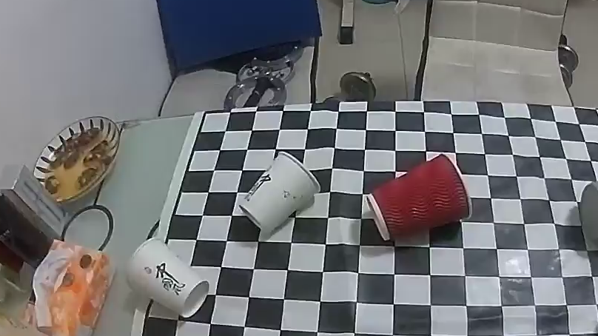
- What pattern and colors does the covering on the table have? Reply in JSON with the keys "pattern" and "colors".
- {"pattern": "checkered", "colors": ["black", "white"]}
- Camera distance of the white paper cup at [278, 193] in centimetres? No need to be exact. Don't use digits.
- Fifty-six centimetres.
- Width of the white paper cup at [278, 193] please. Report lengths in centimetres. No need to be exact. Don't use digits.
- Six centimetres.
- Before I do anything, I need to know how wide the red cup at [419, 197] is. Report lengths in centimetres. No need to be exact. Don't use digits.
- Eight centimetres.
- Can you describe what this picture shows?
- Several cups lie on their sides on and beside a checkered table covering, with a bowl and other items to the left and chairs behind.
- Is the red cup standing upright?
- No, the red cup is lying on its side.
